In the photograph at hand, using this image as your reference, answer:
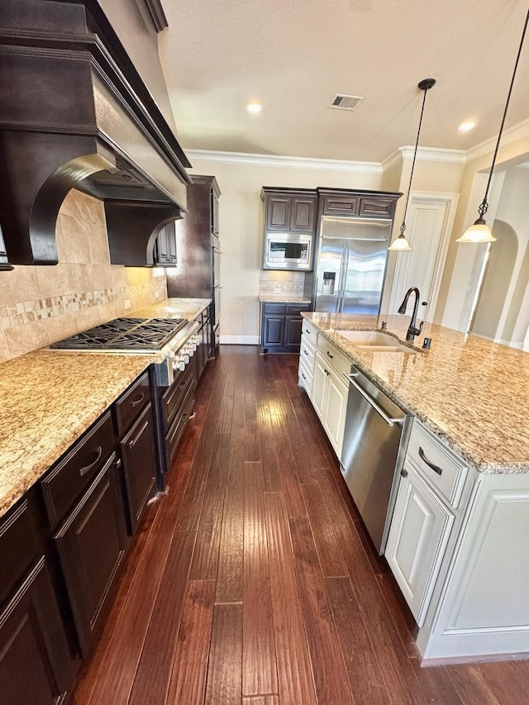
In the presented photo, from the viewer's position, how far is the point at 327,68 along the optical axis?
2.55 meters

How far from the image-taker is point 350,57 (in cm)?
242

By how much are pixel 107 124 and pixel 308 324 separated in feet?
7.55

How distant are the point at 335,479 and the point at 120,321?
2.01 meters

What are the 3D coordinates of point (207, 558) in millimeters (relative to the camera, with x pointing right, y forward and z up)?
(-291, 1493, -1059)

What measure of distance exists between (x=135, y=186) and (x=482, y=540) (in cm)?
239

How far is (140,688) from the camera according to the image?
1028 millimetres

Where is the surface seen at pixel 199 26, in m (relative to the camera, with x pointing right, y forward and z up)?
(-0.47, 2.12, 2.39)

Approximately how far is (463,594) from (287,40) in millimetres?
3530

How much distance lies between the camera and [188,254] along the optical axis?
12.5 ft

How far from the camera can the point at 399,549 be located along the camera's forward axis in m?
1.28

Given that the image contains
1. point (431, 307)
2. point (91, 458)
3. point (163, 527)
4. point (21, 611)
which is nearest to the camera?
point (21, 611)

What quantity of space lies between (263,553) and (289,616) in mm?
307

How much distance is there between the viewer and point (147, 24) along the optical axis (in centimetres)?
188

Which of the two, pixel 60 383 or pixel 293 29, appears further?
pixel 293 29

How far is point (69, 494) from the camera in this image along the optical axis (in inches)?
35.1

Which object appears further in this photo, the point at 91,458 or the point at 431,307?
the point at 431,307

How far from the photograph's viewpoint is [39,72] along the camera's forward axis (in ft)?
3.25

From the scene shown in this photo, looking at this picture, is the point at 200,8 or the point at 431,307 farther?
the point at 431,307

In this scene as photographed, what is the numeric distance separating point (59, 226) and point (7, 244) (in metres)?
0.61

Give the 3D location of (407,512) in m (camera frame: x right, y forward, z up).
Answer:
(0.60, 1.21, -0.67)

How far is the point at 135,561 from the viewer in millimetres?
1468

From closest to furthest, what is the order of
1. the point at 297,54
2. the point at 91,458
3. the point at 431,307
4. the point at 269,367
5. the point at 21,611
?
1. the point at 21,611
2. the point at 91,458
3. the point at 297,54
4. the point at 269,367
5. the point at 431,307
